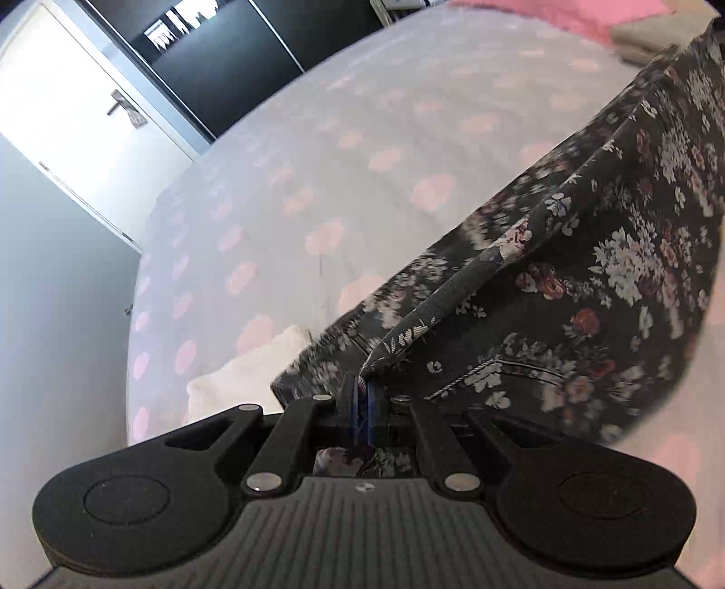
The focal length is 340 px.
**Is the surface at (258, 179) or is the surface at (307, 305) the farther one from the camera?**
The surface at (258, 179)

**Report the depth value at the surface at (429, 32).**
Around 78.4 cm

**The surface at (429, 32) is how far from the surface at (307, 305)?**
Around 95.9 cm

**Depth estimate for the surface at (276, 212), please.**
Around 56.4 cm

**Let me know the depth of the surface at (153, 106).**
Around 116.9 cm

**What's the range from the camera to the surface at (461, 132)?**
Around 45.5 cm

